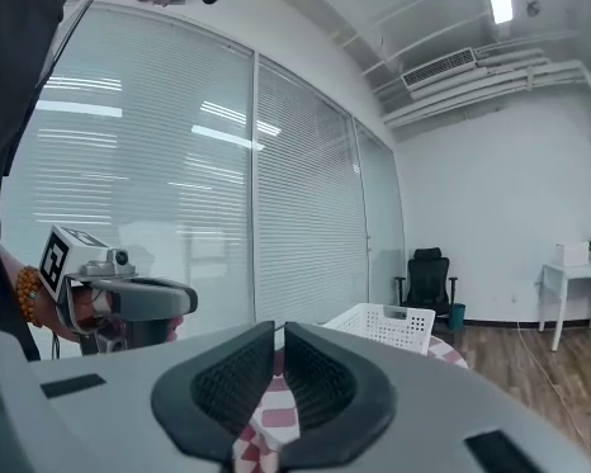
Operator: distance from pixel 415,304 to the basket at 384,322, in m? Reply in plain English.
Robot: Pixel 415,304 and the basket at 384,322 are 1.91 metres apart.
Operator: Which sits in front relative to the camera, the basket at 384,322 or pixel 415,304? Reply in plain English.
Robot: Out of the basket at 384,322 and pixel 415,304, closest to the camera is the basket at 384,322.
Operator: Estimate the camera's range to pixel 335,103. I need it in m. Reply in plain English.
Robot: In camera coordinates, pixel 335,103 has a depth of 1.51 metres.
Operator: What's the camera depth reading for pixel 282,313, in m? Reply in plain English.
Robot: The depth of pixel 282,313 is 0.98 metres.
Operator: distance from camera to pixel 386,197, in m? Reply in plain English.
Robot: Pixel 386,197 has a depth from the camera of 2.04 metres.
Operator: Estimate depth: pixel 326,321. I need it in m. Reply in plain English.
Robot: Pixel 326,321 appears at a camera distance of 1.23 metres.
